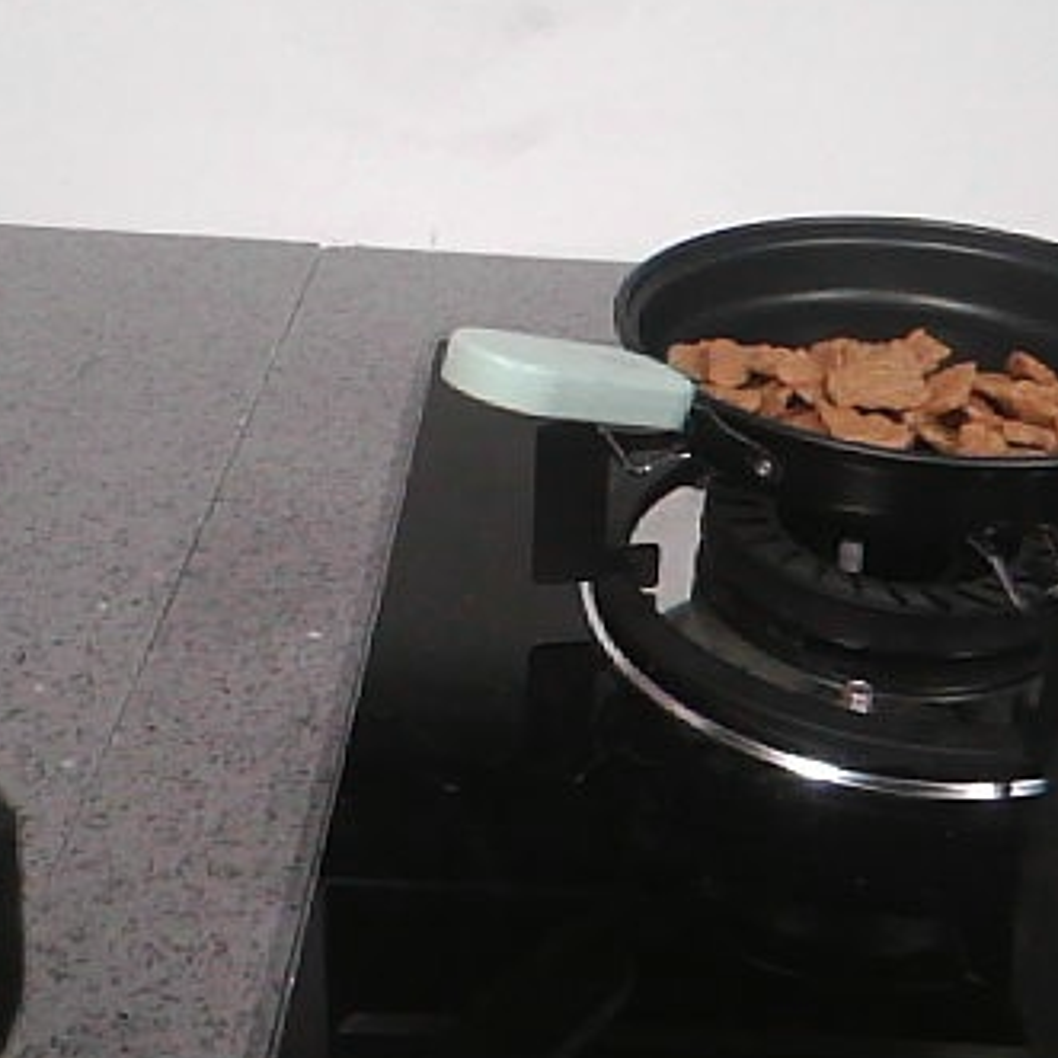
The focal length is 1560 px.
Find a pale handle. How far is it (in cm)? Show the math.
Location: (532, 372)
Opposite edges: (442, 362), (692, 398)
Size in the image = sqrt((692 - 442)**2 + (398 - 362)**2) = 253 px
Physical size ~ 5.7 cm
Depth = focal length * physical size / size in the image = 1560 * 5.7 / 253 = 35.1 cm
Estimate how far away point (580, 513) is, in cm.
42.7
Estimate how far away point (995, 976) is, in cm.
33.9
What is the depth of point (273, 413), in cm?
55.7
